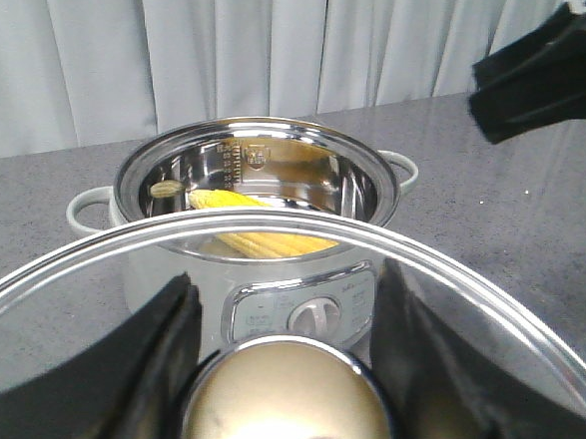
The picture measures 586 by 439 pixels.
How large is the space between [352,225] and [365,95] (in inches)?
30.25

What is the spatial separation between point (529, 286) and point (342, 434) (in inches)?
19.10

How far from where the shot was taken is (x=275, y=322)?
34.0 cm

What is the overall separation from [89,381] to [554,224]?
64.5cm

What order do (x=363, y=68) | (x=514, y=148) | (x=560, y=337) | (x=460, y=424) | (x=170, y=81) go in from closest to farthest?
(x=460, y=424) < (x=560, y=337) < (x=170, y=81) < (x=514, y=148) < (x=363, y=68)

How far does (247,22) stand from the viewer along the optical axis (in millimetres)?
737

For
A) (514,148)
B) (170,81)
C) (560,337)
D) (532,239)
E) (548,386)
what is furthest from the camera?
(514,148)

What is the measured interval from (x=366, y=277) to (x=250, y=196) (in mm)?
196

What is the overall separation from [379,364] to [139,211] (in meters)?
0.287

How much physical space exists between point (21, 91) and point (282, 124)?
390mm

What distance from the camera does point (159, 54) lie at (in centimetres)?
69.4

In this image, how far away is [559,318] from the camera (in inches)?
18.76

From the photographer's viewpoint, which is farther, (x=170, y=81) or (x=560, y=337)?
(x=170, y=81)

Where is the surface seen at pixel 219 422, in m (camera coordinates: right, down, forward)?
(-0.014, 0.037, 0.092)

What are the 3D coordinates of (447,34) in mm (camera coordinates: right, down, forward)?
(290, -347, 910)

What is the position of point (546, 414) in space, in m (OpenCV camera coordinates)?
(0.036, 0.027, 0.070)

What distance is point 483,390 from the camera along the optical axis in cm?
7.5

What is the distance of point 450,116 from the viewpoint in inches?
35.39

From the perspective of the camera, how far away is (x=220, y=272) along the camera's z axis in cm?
32.8

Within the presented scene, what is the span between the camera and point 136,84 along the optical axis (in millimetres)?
712

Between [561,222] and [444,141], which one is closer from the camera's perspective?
[561,222]

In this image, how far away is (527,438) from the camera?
2.51 inches

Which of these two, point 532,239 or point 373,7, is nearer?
point 532,239
